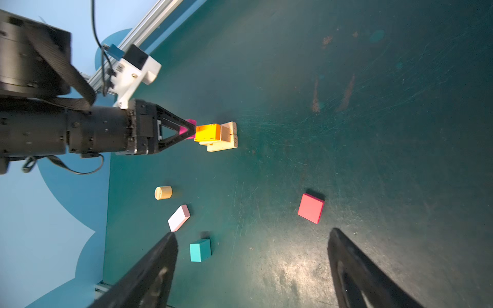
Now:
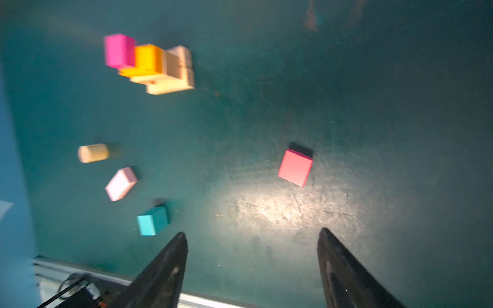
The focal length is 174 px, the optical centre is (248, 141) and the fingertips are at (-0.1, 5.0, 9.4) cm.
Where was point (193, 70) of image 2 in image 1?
[237, 135]
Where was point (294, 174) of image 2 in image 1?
[310, 213]
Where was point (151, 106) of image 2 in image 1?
[208, 160]
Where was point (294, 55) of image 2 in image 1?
[306, 127]
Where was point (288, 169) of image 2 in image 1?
[305, 209]
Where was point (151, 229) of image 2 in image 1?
[198, 255]
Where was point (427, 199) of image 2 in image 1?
[423, 240]
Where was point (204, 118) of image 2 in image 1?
[243, 169]
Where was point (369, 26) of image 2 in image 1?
[354, 109]
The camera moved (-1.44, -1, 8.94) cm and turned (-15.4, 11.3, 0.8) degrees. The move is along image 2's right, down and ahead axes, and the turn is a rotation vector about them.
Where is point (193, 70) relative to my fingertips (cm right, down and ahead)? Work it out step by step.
In image 1: (237, 135)
Lens distortion: small, but non-square pixels can throw off triangulation
Depth ~ 25.0 cm
Right of the camera ~ -8.0 cm
Down from the camera ~ -9.6 cm
From the fingertips = (right, down, depth) - fingertips = (-8.0, -9.6, 25.0) - (-0.1, 5.0, 9.4) = (-7.9, -14.6, 15.6) cm
Between the fingers? no
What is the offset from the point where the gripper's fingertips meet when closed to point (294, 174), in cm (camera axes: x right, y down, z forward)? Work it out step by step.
In image 1: (310, 213)
Lens distortion: small
Without the rotation = (310, 213) rotated by (15.4, -11.3, -0.8) degrees = (271, 160)
Disparity in x = 271 - 294 = -23 px
Pixels from centre = 271 - 248 = 23 px
Depth = (focal length * move right - pixels from centre * move ahead) / disparity = (174 * (-1.44) - 23 * 8.94) / (-23) = (-250.56 - 205.62) / (-23) = -456.18 / (-23) = 19.8 cm
Right of the camera ~ 5.2 cm
Down from the camera ~ 3.5 cm
From the fingertips = (right, down, depth) - fingertips = (5.2, 3.5, 19.8) - (-0.1, 5.0, 9.4) = (5.3, -1.5, 10.4) cm
Between the fingers? no
